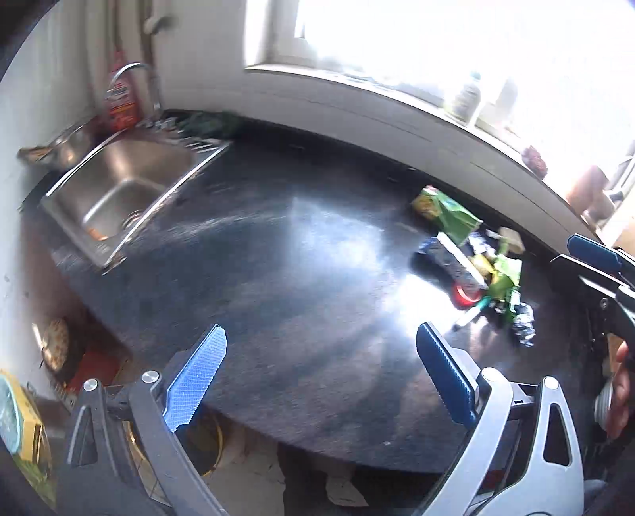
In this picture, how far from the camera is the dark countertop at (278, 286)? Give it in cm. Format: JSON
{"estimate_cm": 31.8}
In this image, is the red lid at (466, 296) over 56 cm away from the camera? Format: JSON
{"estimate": false}
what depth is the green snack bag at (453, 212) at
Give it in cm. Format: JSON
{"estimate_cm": 39.9}
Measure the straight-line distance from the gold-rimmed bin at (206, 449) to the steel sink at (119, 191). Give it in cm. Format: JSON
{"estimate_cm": 84.1}
